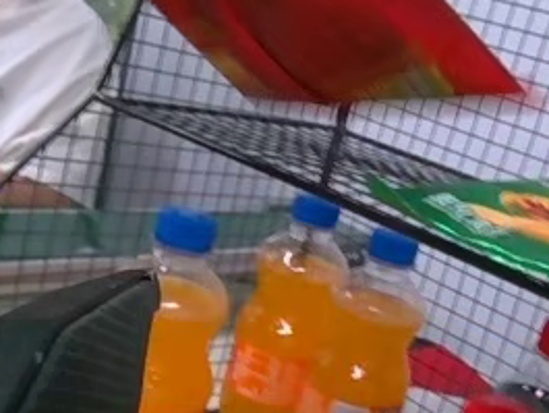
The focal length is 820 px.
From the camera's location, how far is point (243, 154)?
13.37 inches

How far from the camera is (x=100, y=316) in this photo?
0.083 metres

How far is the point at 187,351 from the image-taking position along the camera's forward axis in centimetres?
39.8

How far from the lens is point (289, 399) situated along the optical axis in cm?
49.8

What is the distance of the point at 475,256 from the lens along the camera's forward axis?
264 mm

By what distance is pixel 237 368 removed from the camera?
50.9 centimetres

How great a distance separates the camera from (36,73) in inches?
40.11

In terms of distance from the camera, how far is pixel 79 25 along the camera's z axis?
104.2cm

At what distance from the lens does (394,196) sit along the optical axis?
27.1 cm

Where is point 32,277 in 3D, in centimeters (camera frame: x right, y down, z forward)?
(-15.5, 4.6, 54.2)

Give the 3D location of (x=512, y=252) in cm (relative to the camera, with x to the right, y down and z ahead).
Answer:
(7.1, 1.3, 23.7)

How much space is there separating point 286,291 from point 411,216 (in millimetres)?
228

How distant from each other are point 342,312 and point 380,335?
25 millimetres

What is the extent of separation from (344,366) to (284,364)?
0.051 m

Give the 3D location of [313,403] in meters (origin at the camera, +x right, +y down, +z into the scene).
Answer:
(0.023, 0.113, 0.464)
